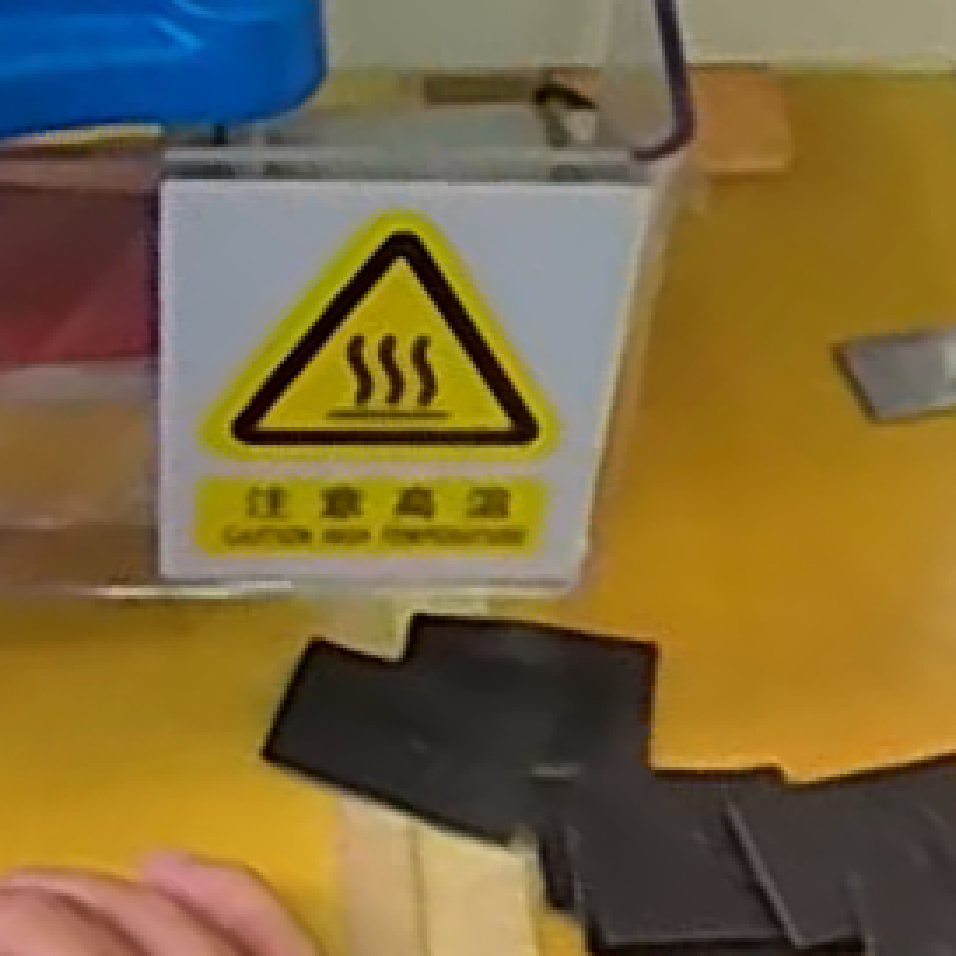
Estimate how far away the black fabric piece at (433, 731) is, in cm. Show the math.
Edges: (278, 704), (648, 758)
Real size ≈ 8.0 cm
Size in pixels = √((648 - 278)² + (758 - 704)²) = 374 px
Focal length ≈ 2450 px
Distance from the camera = focal length · real size / size in pixels = 2450 · 8.0 / 374 = 52.4 cm
